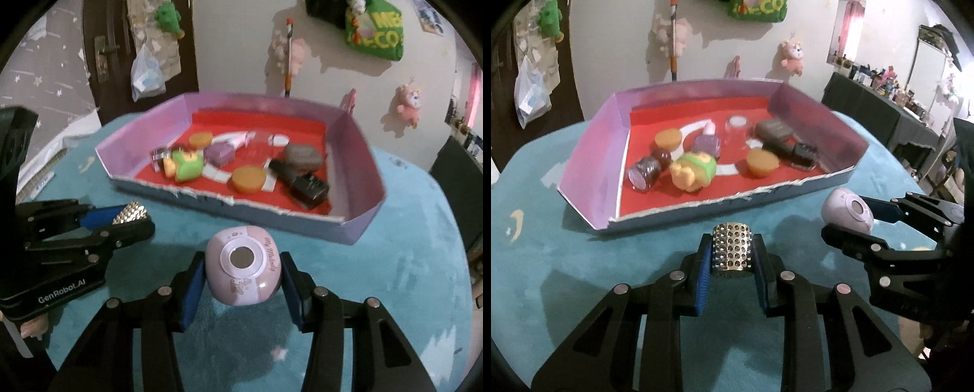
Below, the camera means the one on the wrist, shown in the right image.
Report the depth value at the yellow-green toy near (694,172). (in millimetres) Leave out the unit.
168

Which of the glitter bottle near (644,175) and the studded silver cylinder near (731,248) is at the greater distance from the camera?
glitter bottle

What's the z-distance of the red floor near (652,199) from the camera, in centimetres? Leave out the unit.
17.9

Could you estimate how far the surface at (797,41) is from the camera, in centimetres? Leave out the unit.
88.1

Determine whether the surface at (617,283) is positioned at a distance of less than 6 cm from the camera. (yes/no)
No

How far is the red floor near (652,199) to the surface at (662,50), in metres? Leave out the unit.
0.997

